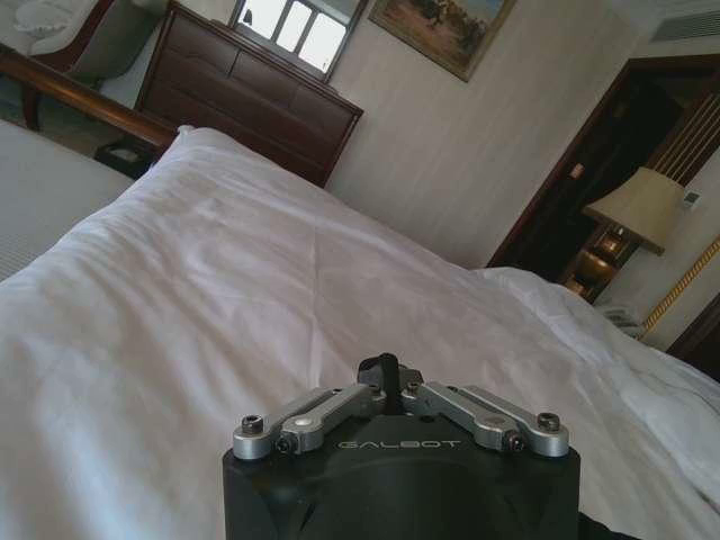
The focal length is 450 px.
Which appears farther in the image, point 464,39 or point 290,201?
point 464,39

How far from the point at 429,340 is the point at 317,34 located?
2673mm

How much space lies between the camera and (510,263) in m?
3.562

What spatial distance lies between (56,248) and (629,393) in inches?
43.80

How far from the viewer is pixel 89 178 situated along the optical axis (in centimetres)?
100.7

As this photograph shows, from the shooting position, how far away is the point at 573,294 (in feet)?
5.292

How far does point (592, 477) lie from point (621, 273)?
2169 mm

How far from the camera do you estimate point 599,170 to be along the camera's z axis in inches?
129.01

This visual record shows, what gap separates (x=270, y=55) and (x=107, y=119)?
5.002 ft

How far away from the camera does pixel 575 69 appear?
3.117 meters

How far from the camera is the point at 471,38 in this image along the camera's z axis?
9.646 feet

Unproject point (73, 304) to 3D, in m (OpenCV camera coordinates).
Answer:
(-0.253, 0.024, 0.387)

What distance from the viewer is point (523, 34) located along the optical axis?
9.776ft

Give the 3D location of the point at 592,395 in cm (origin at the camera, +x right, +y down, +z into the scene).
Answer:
(45.8, 23.7, 88.2)

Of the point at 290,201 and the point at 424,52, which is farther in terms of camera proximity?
the point at 424,52

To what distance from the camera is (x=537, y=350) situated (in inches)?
37.67

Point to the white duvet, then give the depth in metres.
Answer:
(225, 315), 0.497 metres

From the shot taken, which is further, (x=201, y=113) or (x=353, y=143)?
(x=353, y=143)
